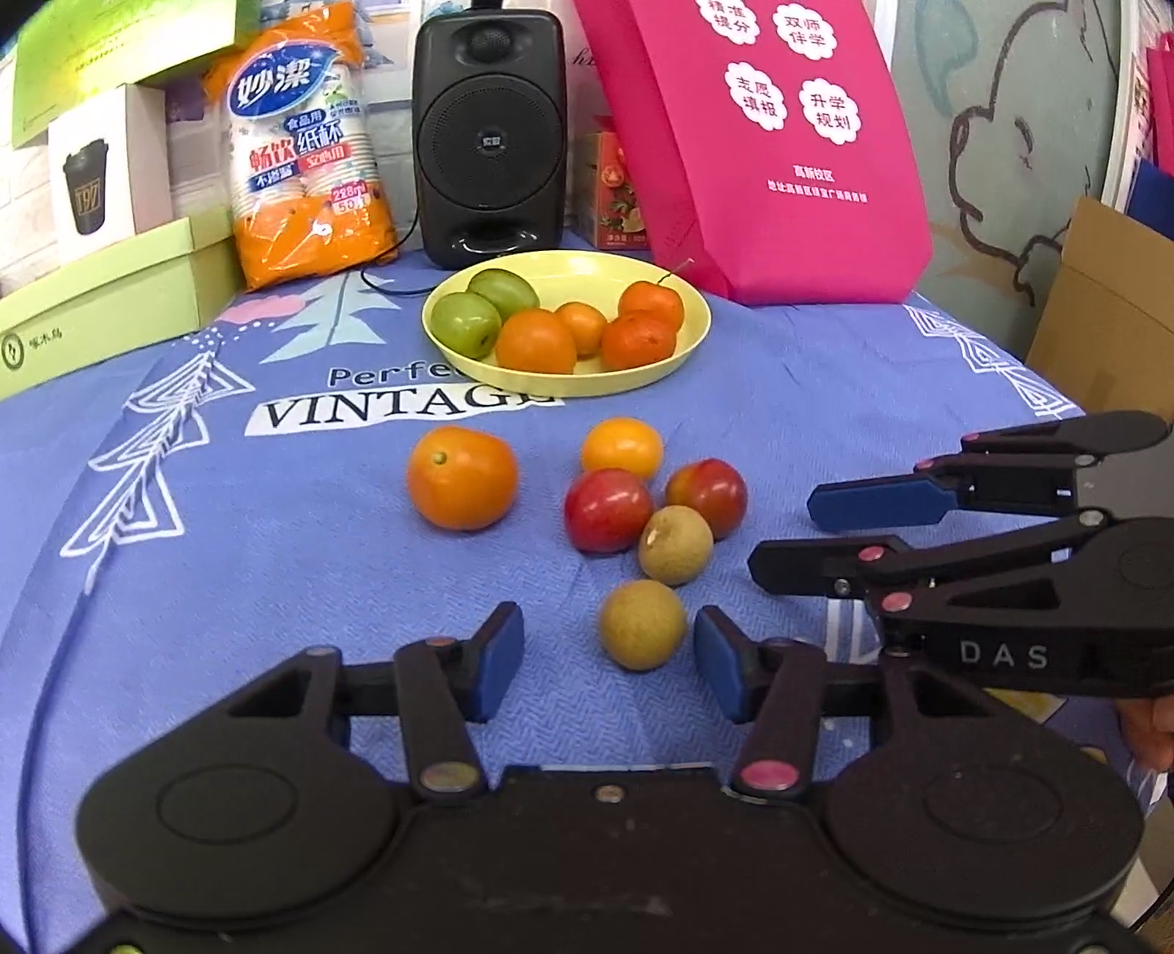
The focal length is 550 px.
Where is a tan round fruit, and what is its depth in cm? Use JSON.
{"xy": [642, 617], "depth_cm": 14.9}
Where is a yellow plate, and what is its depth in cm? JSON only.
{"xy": [596, 279], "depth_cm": 39.6}
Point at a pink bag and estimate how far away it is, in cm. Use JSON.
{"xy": [760, 120], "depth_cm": 37.1}
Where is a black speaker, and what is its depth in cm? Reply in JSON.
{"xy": [491, 71], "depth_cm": 33.4}
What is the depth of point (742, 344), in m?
0.348
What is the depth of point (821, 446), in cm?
26.4
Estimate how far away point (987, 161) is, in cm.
63.9
